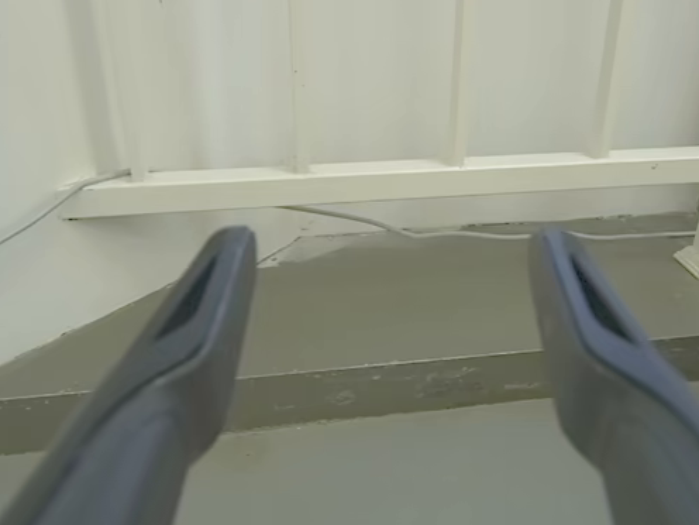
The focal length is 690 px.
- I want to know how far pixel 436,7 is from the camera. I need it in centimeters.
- 94.4 cm.
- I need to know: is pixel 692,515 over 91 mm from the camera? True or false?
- False.
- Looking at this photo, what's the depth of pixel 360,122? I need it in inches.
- 39.9 in.
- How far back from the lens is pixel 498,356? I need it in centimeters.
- 81.4 cm.
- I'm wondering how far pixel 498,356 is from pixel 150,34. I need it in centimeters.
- 55.6 cm.
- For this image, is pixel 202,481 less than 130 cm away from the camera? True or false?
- True.
